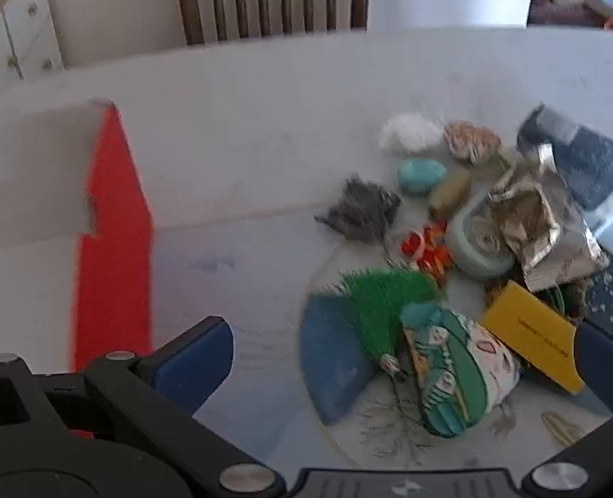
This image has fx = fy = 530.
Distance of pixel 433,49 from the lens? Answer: 23.0 in
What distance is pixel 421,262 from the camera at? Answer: 13.8 in
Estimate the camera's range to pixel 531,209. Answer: 12.5 in
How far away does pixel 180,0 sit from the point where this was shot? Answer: 41.9 in
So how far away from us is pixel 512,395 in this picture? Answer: 11.4 in
